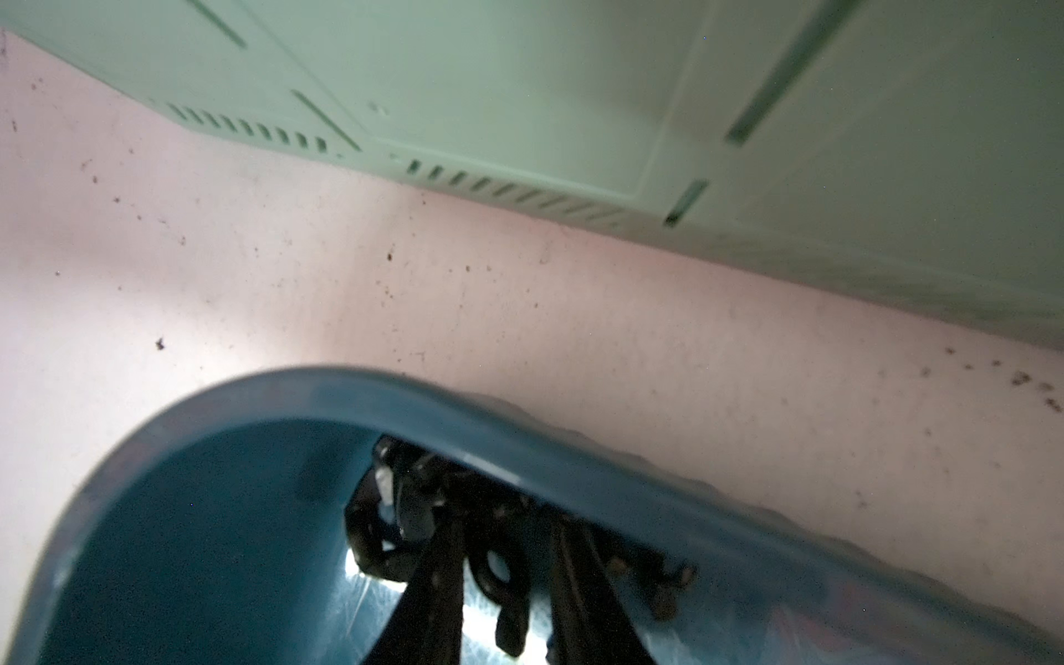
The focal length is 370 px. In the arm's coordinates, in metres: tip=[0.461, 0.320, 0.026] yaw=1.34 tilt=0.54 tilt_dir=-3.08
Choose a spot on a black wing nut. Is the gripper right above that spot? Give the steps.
Black wing nut: at (500, 569)
Going straight down, the gripper lands at: (521, 530)
Gap right in the picture ≈ -0.006 m
Gap up in the picture ≈ -0.011 m
Picture right, in the arm's axes = (cos(yaw), sin(yaw)) = (cos(1.34), sin(1.34)) = (0.229, 0.973)
Picture up, in the arm's axes = (-sin(yaw), cos(yaw)) = (-0.973, 0.229)
Move = gap right · picture right + gap up · picture up = -0.006 · (0.229, 0.973) + (-0.011) · (-0.973, 0.229) = (0.009, -0.008) m
Target = tip + move = (0.461, 0.320) + (0.009, -0.008) = (0.470, 0.312) m
Length of the move = √(0.009² + (-0.008)²) = 0.012 m
Lined up (within 0.02 m)? 0.012 < 0.02, so yes
